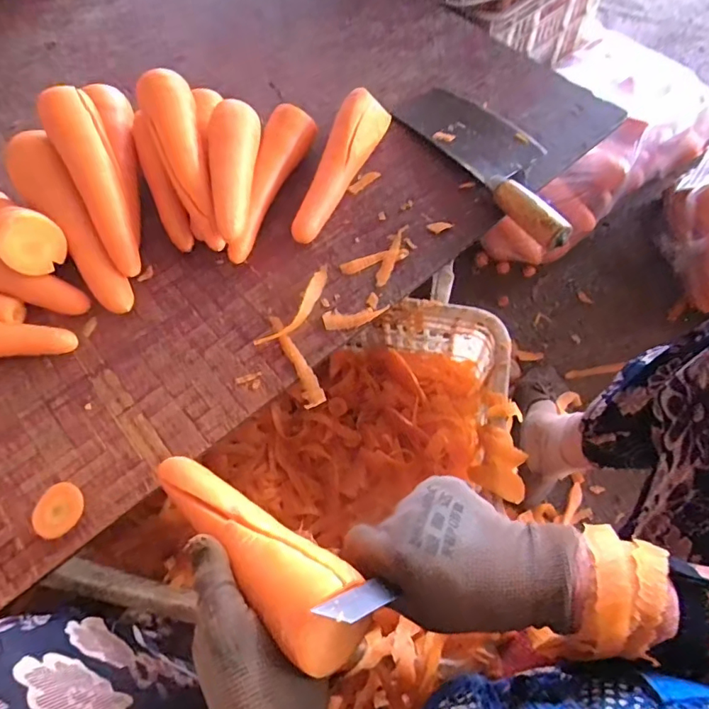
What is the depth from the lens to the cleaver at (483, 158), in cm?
54.5
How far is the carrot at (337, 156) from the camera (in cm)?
53.9
